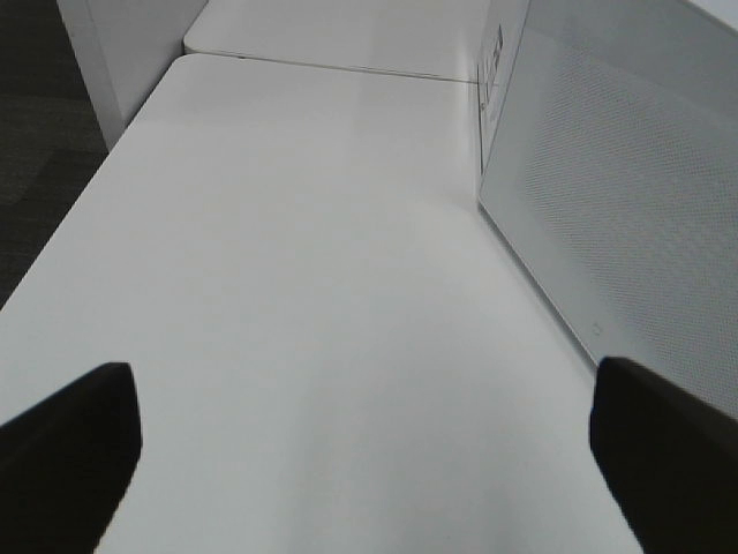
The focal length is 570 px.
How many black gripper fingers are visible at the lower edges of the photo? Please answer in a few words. Two gripper fingers.
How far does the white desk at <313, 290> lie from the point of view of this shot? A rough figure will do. Approx. 384 millimetres.
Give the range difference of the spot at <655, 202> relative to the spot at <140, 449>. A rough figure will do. Approx. 148 millimetres.
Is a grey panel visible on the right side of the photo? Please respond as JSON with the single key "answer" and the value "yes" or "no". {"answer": "yes"}
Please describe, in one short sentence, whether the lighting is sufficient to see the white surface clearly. The lighting is sufficient, and the white surface is clearly visible.
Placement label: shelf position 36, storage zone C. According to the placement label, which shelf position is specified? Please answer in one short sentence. The specified shelf position is 36.
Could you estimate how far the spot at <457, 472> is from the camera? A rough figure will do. Approx. 305 millimetres.
